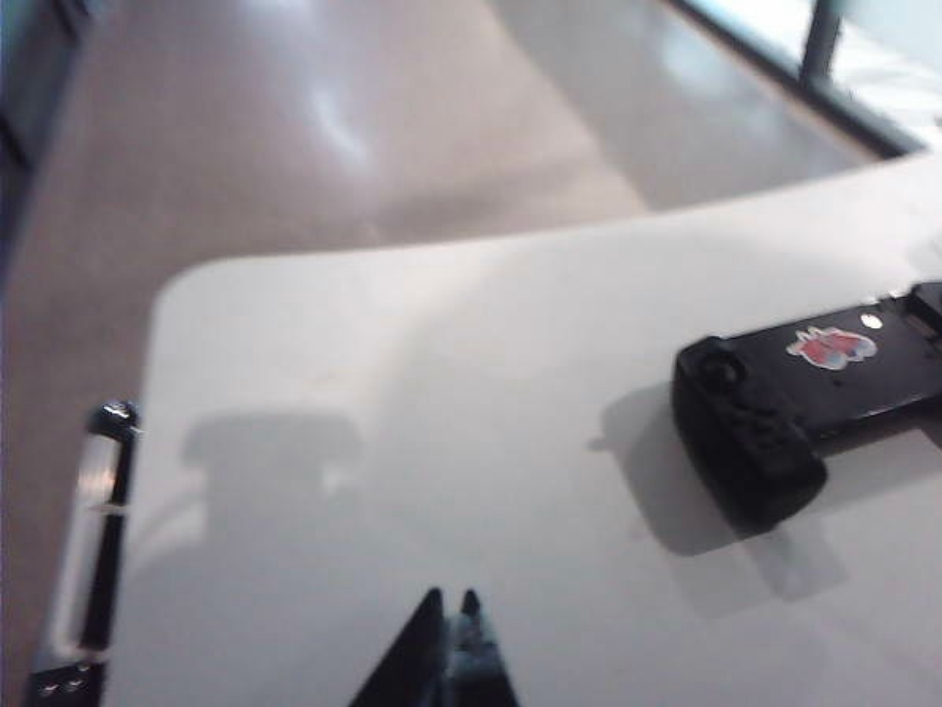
Prompt: State the distance between the gripper fingertips and the remote control near (837, 384). [mm] Just the number.
Response: 364

Prompt: Teleop check — nudging the hand 140 millimeters forward, would it still be short of the black bracket near (106, 549)?
Response: Yep

Prompt: Left of the end effector or right of it, where's the black bracket near (106, 549)?
Response: left

